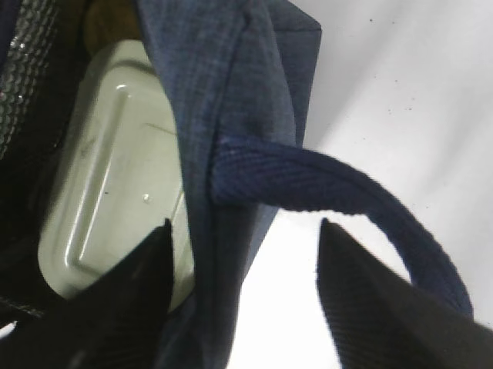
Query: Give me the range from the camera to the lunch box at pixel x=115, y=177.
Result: 0.191 metres.
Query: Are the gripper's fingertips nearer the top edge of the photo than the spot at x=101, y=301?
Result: Yes.
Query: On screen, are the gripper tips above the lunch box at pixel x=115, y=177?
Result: No.
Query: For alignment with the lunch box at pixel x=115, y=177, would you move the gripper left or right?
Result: Left.
